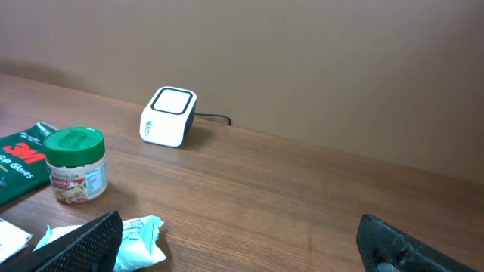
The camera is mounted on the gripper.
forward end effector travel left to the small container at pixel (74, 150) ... 18 centimeters
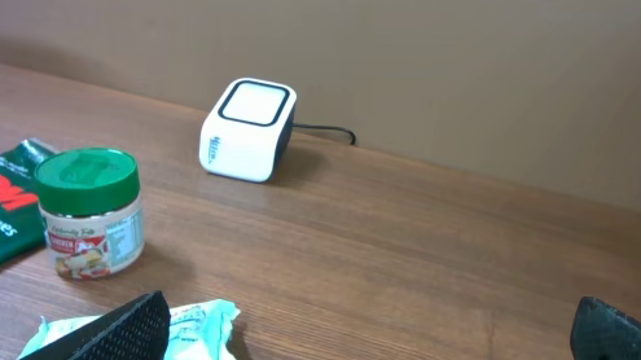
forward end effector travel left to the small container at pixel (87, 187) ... 18 centimeters
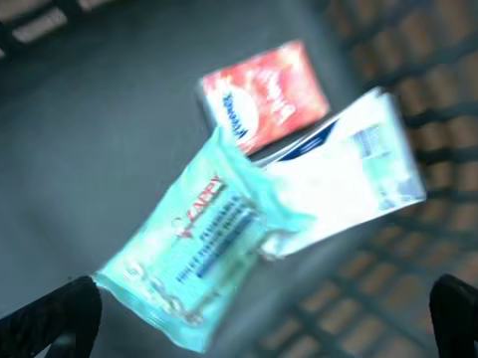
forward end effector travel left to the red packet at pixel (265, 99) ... 14 centimeters
